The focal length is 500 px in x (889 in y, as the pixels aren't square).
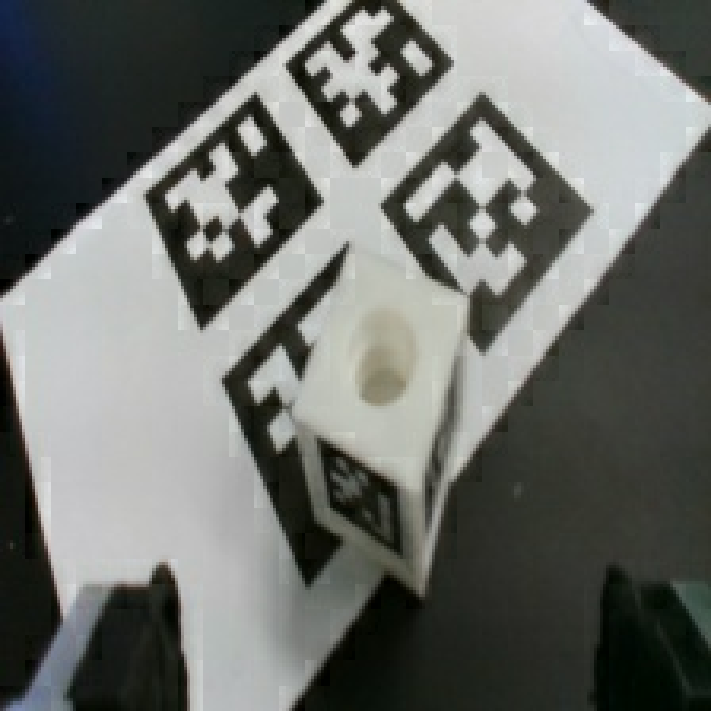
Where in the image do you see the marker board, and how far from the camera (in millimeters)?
[128,350], 161 millimeters

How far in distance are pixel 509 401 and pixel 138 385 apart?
111 mm

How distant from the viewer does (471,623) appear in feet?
0.390

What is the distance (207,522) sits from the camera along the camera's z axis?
0.447 feet

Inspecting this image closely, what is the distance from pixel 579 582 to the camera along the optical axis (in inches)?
4.70

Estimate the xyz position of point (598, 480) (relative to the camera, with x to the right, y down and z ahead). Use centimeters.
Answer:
(6.0, 1.9, 12.8)

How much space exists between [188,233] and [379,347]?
90mm

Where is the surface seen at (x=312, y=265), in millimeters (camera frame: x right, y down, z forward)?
(-16, -16, 164)

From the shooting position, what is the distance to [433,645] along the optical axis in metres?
0.118

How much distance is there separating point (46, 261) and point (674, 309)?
0.673ft

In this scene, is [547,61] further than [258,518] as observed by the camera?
Yes

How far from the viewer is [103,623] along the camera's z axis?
7.4 cm

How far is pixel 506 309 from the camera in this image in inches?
5.87

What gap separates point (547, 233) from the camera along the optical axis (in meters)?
0.158

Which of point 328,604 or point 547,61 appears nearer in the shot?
point 328,604

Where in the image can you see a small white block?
(382,398)

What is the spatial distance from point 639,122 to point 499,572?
106 millimetres

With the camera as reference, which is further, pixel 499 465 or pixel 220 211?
pixel 220 211

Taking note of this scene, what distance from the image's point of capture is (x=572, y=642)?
11.5cm
